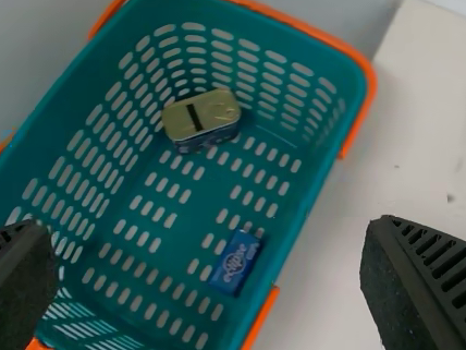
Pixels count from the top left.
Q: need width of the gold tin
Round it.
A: About 7 cm
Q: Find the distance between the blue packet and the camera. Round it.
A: About 51 cm
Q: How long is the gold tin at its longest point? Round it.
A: About 10 cm
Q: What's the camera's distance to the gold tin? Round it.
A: About 56 cm
